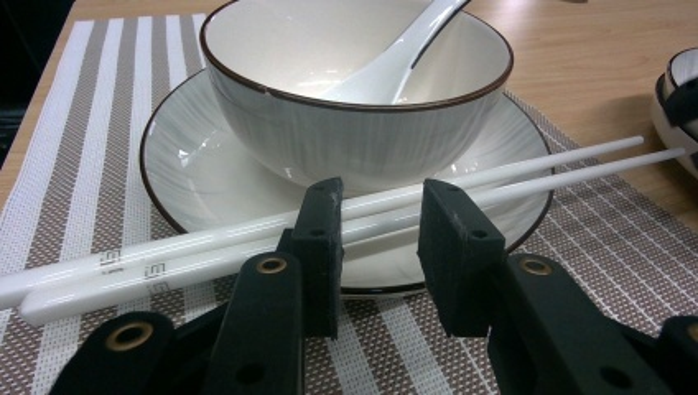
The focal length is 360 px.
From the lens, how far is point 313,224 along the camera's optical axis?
0.079 meters

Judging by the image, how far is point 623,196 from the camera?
18.9cm

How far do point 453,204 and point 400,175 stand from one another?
25mm

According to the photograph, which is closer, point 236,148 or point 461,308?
point 461,308

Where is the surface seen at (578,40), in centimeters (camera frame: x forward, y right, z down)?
(34.7, 22.5, -15.5)

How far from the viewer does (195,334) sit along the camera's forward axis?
0.065m

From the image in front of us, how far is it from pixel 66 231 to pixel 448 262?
160 millimetres

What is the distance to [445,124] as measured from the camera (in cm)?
10.5

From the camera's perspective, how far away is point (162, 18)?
31.9 cm

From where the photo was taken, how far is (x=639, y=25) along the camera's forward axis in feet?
1.277

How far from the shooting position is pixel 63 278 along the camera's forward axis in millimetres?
89

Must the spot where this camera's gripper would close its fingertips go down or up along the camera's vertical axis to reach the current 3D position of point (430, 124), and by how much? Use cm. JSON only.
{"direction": "up", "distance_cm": 2.9}

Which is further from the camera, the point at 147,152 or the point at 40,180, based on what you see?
the point at 40,180

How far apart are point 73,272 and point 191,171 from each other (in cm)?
7.2

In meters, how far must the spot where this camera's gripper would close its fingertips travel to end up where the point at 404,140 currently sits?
0.027

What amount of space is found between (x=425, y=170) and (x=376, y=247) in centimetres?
4.3

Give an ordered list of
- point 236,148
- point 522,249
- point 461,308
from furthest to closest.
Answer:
1. point 236,148
2. point 522,249
3. point 461,308

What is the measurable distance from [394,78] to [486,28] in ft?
0.140

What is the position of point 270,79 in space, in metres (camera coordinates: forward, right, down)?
(0.159, -0.035, -0.053)

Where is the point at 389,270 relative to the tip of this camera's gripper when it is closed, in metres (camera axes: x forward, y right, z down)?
(0.020, 0.005, 0.020)

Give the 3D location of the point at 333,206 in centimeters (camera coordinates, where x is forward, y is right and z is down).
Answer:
(8.6, -0.4, 0.2)

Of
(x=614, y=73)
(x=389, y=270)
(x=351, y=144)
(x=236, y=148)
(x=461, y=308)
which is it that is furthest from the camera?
(x=614, y=73)

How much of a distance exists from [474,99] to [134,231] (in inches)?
5.75

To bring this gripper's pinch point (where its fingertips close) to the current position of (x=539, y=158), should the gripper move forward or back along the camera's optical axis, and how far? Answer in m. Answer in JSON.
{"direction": "forward", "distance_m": 0.037}

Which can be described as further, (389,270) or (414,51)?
(414,51)

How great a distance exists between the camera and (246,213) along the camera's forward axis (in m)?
0.155

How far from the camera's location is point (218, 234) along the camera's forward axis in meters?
0.092
